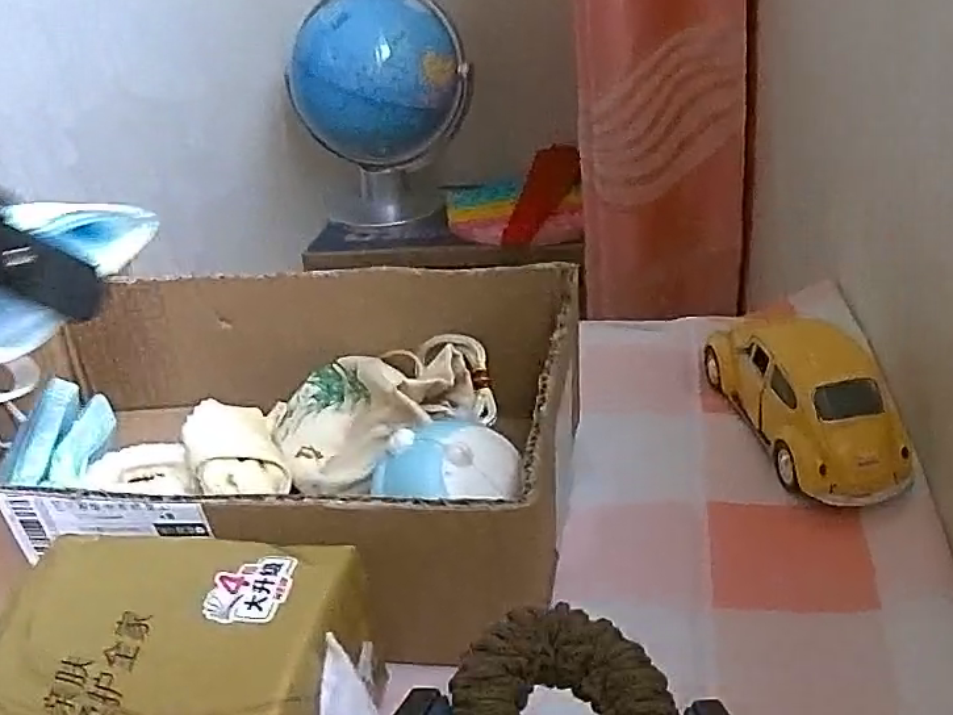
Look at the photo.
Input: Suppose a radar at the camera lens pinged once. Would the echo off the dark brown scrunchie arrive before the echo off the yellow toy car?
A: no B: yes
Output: B: yes
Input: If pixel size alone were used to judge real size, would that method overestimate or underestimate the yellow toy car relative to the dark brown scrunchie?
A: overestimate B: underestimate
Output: B: underestimate
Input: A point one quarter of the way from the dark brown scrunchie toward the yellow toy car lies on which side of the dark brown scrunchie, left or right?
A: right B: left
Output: A: right
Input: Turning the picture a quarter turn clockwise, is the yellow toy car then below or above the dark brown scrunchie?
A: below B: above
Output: A: below
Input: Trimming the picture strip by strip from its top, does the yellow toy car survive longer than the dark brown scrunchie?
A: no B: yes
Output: A: no
